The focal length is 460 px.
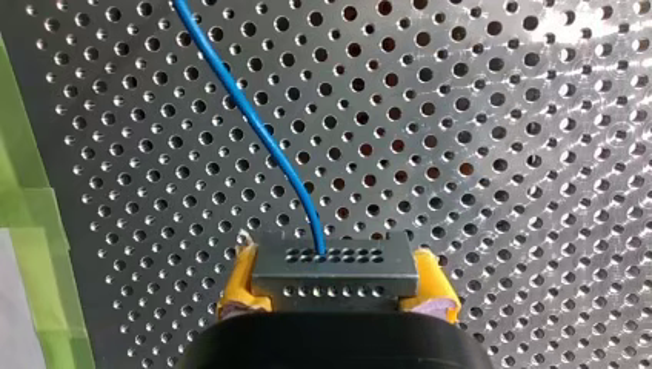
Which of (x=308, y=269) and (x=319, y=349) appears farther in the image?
(x=308, y=269)

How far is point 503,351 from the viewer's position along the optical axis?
323 mm

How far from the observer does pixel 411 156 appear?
0.290 m

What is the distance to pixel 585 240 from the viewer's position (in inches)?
11.66

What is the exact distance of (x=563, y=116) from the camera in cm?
27.6

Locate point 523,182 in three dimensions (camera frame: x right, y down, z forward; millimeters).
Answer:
(122, -9, 288)

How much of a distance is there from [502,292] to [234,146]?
20.2 cm

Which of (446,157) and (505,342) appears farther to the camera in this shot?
(505,342)

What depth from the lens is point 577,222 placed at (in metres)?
0.294

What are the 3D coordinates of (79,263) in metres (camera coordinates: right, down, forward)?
(-0.177, 0.047, 0.330)

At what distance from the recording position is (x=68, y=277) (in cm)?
33.4

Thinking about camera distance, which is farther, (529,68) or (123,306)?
(123,306)

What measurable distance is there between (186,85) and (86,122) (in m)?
0.072

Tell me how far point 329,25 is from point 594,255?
22.1cm

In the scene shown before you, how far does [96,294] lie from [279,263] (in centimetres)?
26.7

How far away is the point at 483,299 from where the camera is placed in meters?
0.313

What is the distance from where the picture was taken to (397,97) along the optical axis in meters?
0.280

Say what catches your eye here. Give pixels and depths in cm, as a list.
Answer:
- perforated table (608, 46): 26.5 cm
